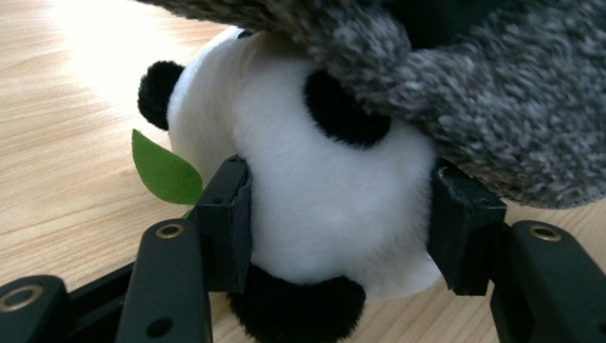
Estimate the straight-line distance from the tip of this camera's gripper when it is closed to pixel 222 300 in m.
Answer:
0.074

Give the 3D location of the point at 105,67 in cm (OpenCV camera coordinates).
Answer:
(-13.7, -7.2, 21.3)

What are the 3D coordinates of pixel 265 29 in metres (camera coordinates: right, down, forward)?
(-0.010, -0.037, 0.079)

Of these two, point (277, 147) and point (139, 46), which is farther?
point (139, 46)

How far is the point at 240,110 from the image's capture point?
0.079 metres

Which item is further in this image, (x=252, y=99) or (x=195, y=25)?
(x=195, y=25)

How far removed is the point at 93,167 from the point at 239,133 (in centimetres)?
12.4

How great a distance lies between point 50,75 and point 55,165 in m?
0.079

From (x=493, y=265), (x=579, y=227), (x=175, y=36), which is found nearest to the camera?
(x=493, y=265)

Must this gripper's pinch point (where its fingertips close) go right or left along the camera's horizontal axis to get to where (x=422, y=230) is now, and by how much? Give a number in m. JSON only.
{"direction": "right", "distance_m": 0.021}

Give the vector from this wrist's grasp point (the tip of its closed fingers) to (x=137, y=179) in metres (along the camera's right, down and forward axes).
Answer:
(-0.097, 0.002, 0.051)

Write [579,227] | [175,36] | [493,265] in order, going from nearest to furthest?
[493,265], [579,227], [175,36]

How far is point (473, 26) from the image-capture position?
71mm

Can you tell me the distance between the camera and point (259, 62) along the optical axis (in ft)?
0.257

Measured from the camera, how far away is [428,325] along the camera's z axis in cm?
14.6

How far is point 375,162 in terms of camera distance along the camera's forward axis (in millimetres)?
82

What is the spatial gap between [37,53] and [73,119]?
0.073 meters

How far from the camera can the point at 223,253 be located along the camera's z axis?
0.069 meters

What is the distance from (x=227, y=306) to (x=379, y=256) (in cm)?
8.3

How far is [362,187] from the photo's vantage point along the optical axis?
83 millimetres

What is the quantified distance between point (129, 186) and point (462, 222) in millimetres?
155

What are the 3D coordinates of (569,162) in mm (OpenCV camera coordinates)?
(71, -3, 82)

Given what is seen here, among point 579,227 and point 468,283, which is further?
point 579,227

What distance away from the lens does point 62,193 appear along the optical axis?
14.9 cm

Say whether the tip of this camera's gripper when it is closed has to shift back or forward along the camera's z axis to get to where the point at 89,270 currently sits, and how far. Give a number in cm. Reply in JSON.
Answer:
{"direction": "forward", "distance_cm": 1.8}

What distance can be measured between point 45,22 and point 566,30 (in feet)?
1.020

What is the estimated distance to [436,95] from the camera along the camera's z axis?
0.073 meters
